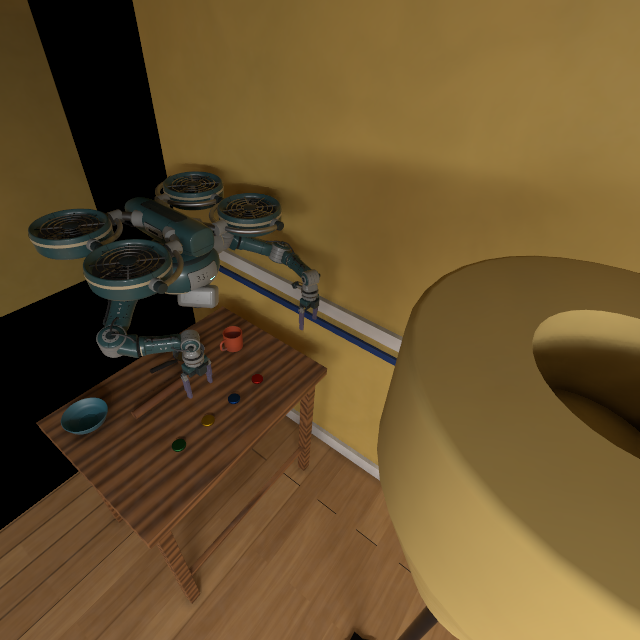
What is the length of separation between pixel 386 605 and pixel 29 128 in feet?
12.34

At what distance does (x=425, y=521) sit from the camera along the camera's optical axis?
335mm

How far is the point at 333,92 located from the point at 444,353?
1.23 m

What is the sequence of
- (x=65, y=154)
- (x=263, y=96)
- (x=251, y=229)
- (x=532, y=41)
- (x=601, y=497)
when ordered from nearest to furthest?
(x=601, y=497), (x=532, y=41), (x=251, y=229), (x=263, y=96), (x=65, y=154)

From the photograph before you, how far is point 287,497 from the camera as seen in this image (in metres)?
2.20

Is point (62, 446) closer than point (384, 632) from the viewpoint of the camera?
Yes

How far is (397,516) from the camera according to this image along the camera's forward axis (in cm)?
39.2

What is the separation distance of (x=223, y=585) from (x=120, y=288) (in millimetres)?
1579

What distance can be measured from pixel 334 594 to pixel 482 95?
2118 millimetres

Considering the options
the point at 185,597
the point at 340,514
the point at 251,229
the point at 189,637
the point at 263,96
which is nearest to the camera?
the point at 251,229

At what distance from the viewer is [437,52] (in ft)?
3.48

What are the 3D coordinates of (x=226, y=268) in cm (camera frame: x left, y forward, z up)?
(52.8, 219.2, 29.1)

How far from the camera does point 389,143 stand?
1268 millimetres

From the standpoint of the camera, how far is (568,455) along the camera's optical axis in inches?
11.26

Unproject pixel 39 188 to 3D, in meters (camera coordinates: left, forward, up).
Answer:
(2.169, 3.002, 1.017)

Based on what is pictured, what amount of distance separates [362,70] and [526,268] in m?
1.02

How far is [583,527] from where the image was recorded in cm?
24.7

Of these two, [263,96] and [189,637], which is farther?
[189,637]

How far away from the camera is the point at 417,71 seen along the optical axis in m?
1.11

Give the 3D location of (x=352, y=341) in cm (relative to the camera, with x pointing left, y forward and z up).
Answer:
(-15.3, 183.3, -10.2)

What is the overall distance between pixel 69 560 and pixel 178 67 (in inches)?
92.65

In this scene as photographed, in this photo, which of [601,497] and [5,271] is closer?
[601,497]

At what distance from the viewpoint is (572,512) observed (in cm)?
25.4
